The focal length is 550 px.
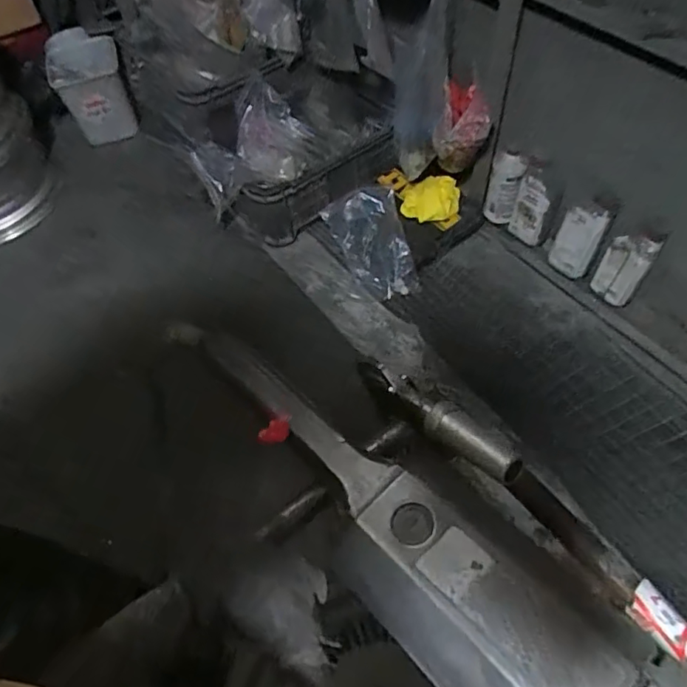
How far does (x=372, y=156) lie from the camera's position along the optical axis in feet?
4.77

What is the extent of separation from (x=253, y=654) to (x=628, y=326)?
1209 mm

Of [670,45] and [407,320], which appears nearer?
[670,45]

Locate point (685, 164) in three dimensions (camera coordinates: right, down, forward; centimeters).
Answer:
(74.3, -38.9, 120.3)

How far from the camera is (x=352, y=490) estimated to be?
0.34m

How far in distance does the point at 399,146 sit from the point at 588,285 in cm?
56.0

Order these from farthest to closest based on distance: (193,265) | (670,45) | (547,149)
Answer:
1. (193,265)
2. (547,149)
3. (670,45)

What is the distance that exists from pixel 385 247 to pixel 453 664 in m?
1.18

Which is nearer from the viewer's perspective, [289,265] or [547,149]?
[547,149]

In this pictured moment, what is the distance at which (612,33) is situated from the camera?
40.68 inches

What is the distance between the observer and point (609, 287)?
124.0 centimetres

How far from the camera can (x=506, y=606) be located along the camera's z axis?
0.28m

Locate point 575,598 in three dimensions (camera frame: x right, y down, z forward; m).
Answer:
(0.116, 0.128, 0.278)

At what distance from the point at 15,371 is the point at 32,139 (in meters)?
0.64

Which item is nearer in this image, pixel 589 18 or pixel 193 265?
pixel 589 18

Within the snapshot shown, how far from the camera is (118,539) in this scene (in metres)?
1.12

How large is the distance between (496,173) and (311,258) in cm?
50.2

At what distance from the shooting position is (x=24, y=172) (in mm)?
1481

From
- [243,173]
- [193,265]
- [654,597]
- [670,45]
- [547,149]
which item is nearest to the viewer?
[654,597]

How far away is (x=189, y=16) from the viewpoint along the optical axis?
1.37m

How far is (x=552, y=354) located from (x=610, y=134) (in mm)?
492

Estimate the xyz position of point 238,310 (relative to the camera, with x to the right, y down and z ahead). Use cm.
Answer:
(-29.8, -9.3, 156.8)

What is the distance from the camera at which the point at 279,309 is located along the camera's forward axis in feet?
4.87
